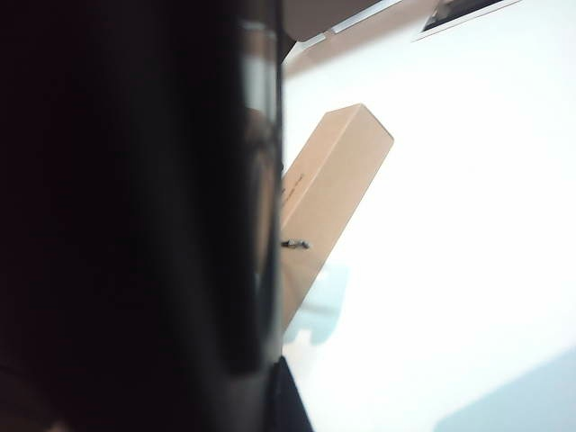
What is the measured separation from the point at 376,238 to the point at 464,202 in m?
0.09

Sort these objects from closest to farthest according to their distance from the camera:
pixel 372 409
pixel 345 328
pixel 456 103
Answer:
pixel 372 409
pixel 345 328
pixel 456 103

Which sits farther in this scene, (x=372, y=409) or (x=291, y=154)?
(x=291, y=154)

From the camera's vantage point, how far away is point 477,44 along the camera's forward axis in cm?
49.9

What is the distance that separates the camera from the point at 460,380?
26.9cm

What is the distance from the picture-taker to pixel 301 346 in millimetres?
388

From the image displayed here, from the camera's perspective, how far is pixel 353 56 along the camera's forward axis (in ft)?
2.50

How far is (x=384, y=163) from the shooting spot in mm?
482

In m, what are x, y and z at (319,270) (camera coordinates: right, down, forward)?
(0.028, 0.060, 0.440)

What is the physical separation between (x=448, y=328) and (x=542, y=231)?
0.10m

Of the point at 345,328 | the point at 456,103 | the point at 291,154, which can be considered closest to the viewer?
the point at 345,328

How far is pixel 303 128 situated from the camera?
0.71 m

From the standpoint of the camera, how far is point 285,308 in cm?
42.1

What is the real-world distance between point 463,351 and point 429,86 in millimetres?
350

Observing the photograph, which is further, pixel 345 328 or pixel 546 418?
pixel 345 328

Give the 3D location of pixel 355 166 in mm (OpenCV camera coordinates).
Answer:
(71, -54, 464)

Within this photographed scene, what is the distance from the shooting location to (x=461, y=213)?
35.4 cm

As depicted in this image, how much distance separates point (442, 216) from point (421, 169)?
0.251 feet

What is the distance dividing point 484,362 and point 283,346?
197mm

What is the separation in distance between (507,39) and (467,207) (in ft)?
0.78

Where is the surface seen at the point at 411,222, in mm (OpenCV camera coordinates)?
(113, 8, 390)

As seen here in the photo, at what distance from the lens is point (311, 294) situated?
16.77 inches

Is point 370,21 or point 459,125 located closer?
point 459,125
